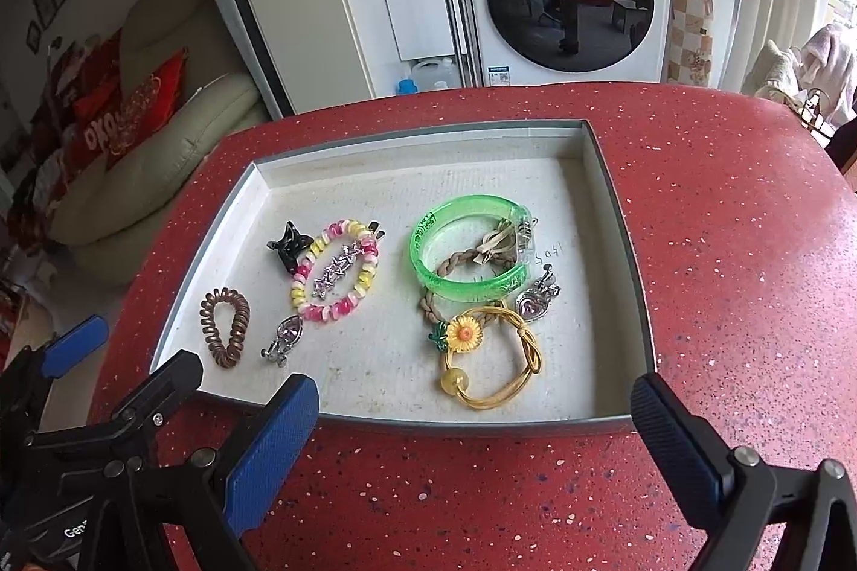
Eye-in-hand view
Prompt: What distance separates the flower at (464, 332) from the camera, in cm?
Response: 18.2 cm

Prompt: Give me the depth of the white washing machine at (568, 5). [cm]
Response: 84.7 cm

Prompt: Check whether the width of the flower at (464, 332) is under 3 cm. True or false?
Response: true

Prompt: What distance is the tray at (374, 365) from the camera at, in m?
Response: 0.194 m

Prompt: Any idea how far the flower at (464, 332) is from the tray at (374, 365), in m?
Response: 0.055 m

